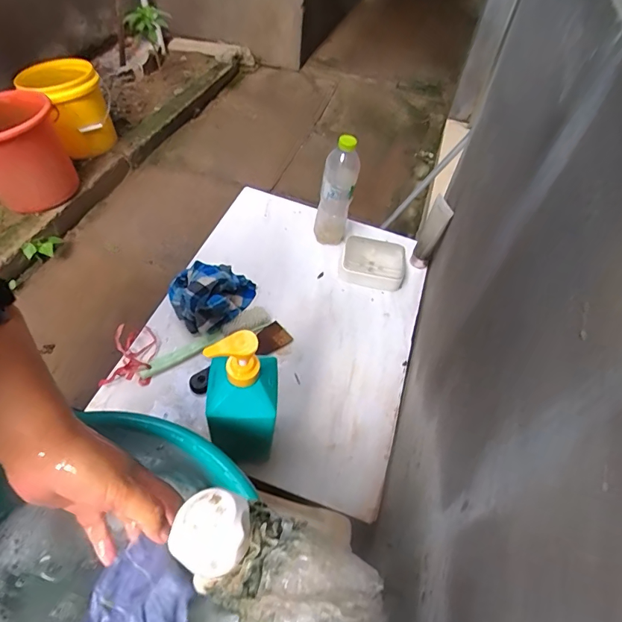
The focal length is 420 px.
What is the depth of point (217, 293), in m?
0.684
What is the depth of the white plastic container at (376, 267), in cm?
84.2
